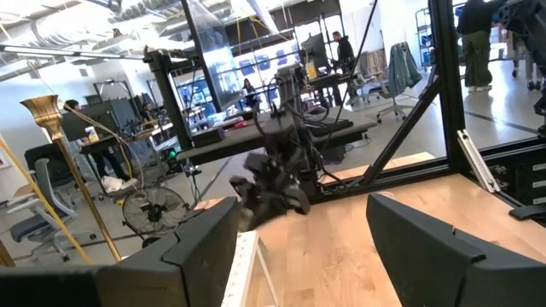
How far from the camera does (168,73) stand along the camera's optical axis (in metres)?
1.057

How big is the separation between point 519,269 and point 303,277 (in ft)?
1.523

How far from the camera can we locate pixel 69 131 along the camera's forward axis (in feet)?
12.719

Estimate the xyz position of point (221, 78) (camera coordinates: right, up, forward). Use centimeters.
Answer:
(-20.4, 29.6, 104.5)

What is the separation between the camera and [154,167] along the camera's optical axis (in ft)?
14.689

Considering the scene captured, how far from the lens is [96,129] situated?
3964mm

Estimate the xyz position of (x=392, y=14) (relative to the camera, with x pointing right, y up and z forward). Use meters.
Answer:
(1.744, 2.095, 4.057)

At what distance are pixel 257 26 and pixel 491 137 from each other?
11.512 feet

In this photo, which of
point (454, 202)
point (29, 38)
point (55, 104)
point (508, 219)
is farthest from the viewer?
point (29, 38)

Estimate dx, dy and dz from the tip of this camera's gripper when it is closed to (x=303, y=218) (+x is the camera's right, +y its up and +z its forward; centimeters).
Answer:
(5.6, -12.8, 54.3)

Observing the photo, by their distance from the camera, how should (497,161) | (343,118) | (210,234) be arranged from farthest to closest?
(343,118) > (497,161) > (210,234)

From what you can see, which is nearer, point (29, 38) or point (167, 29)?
point (29, 38)

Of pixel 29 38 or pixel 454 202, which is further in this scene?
pixel 29 38

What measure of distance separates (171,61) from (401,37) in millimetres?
4021

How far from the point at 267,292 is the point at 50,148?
4.708 m

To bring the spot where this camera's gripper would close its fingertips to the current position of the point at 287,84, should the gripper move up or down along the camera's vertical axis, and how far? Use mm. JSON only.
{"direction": "up", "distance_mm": 194}

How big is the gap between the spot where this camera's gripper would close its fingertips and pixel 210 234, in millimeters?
45

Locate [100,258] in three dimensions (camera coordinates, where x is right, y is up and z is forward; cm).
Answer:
(-163.3, -95.8, 255.3)

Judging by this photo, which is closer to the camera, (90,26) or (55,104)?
(55,104)

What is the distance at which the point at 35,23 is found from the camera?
12.475ft

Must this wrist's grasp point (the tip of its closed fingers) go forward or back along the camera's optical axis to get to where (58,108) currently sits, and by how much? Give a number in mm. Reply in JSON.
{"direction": "forward", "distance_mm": 181}

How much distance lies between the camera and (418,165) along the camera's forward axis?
0.709 meters

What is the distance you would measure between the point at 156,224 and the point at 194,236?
2.670 m

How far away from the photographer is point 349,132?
3.459 ft

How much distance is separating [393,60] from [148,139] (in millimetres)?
3935

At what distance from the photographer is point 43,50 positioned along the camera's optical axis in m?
4.110

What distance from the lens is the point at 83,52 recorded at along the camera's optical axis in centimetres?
444.2
